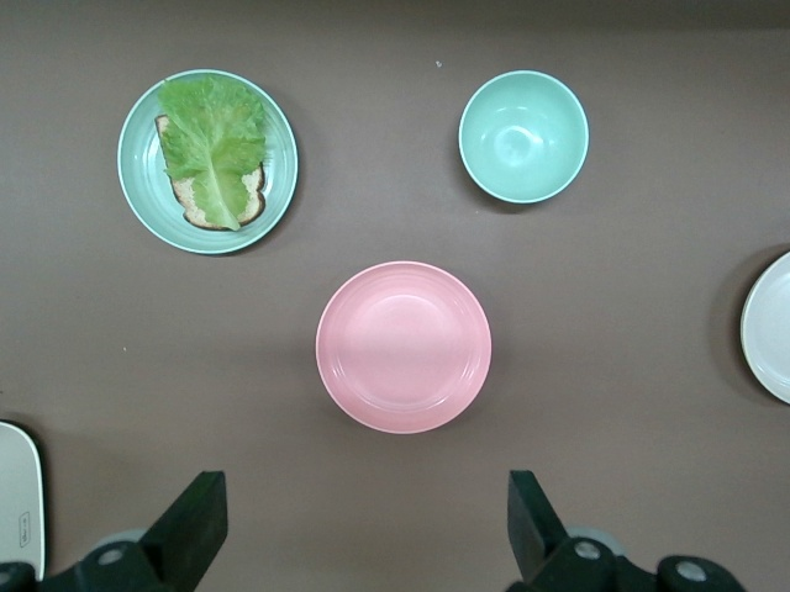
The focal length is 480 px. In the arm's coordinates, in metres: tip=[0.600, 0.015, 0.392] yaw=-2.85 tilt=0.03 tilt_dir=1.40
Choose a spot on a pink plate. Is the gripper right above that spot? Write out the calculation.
Pink plate: pixel (404, 336)
Spot straight below the gripper: (395, 315)
Offset right in the image ≈ 0.010 m
Offset up in the image ≈ -0.025 m
Image right, in the arm's axes = (cos(yaw), sin(yaw)) = (cos(-2.85), sin(-2.85)) = (-0.958, -0.287)
Image up, in the arm's axes = (-sin(yaw), cos(yaw)) = (0.287, -0.958)
Move = offset right * image right + offset up * image up = 0.010 * (-0.958, -0.287) + (-0.025) * (0.287, -0.958) = (-0.017, 0.021) m
Target = tip + move = (0.600, 0.015) + (-0.017, 0.021) = (0.583, 0.036) m
Length of the move = sqrt((-0.017)^2 + 0.021^2) = 0.027 m
Lined up (within 0.02 m)? 0.027 >= 0.02, so no
